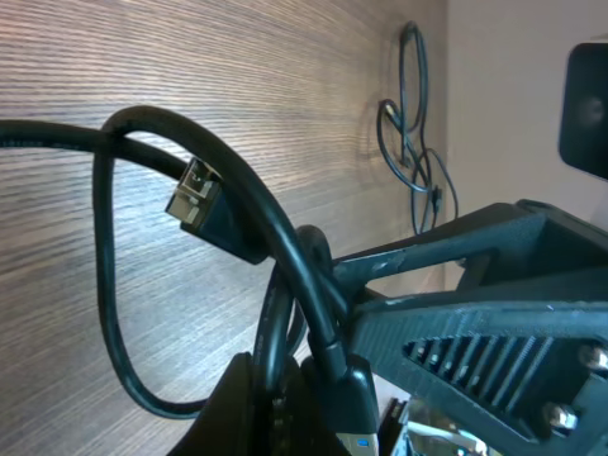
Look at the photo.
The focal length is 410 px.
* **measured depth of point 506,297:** 110 mm
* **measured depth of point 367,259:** 137 mm
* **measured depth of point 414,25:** 585 mm
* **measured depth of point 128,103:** 176 mm
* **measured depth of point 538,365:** 115 mm
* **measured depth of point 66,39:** 149 mm
